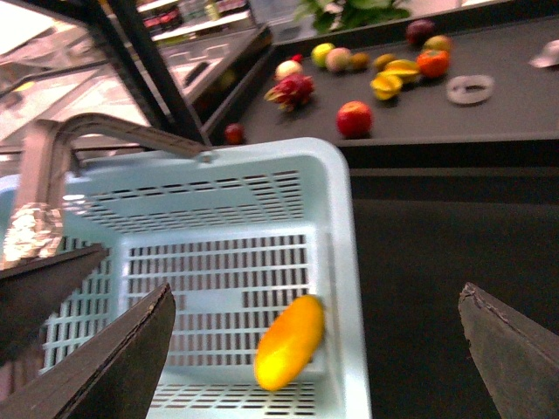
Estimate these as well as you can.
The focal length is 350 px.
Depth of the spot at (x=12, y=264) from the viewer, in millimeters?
202 mm

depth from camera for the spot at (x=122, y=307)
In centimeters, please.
53.5 cm

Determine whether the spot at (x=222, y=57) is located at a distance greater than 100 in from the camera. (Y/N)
N

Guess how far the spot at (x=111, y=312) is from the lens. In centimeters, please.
53.0 cm

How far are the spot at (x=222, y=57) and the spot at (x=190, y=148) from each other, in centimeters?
122.1 cm

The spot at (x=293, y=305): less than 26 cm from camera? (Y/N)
N

